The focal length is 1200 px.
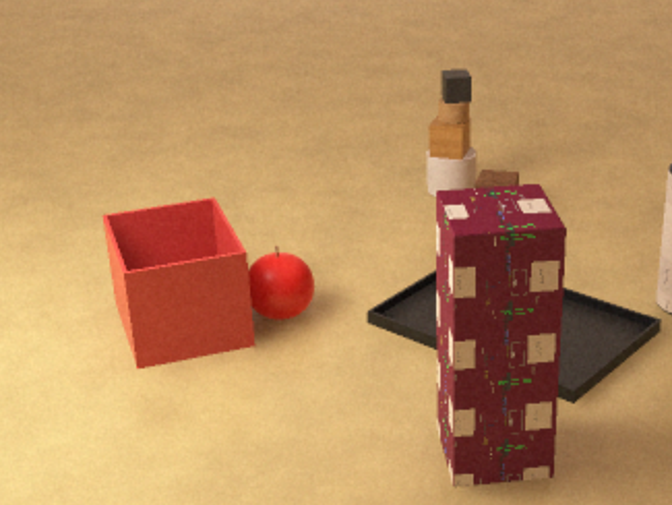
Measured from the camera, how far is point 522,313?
77.1cm

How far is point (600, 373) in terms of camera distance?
93.8cm

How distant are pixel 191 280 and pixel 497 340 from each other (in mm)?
297

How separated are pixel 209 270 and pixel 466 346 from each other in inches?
10.79

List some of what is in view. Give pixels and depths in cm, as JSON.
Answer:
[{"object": "box", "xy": [499, 332], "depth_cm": 77.6}, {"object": "cylinder", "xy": [451, 172], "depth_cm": 125.7}, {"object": "bin", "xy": [185, 292], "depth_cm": 97.6}]

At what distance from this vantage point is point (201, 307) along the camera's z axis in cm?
98.5

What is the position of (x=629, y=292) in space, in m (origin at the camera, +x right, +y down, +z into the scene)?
(0.265, 0.036, 1.071)

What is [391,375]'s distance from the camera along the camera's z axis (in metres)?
0.964

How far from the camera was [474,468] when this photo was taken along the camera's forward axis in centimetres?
82.3

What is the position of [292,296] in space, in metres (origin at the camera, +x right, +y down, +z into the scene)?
(-0.037, 0.038, 1.026)

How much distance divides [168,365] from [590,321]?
359 mm

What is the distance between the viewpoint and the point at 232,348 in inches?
39.78

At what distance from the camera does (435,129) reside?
1.247m

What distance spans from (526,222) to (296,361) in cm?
30.1

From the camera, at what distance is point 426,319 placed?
3.403 feet
